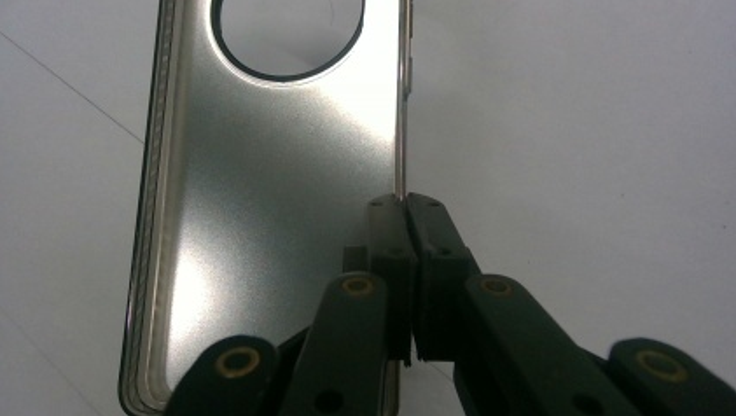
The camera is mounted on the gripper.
quick q: the point at (313, 62) under 100 mm from the cam? No
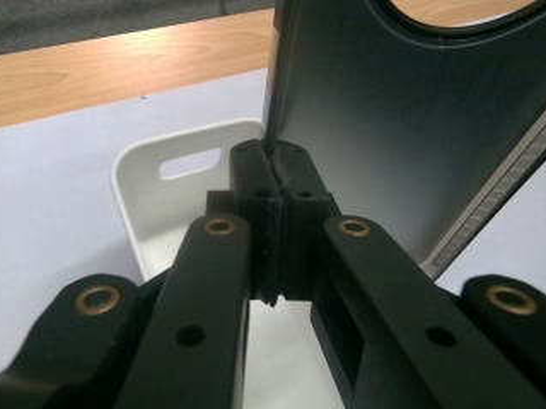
quick q: the point at (270, 251) under 200 mm from the cam? Yes
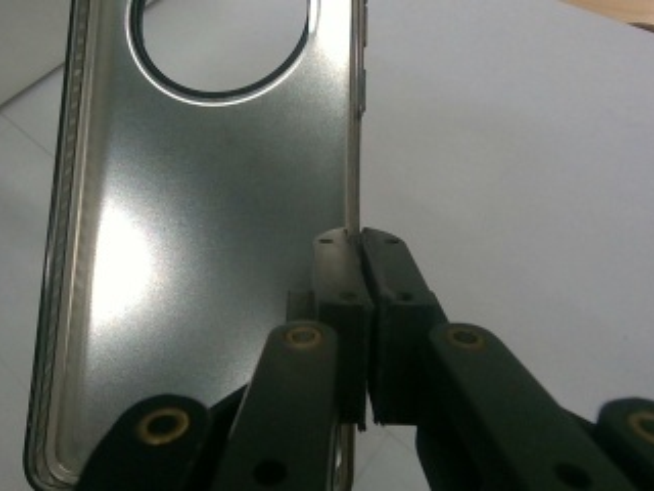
quick q: the point at (624, 350) under 150 mm from the cam? No
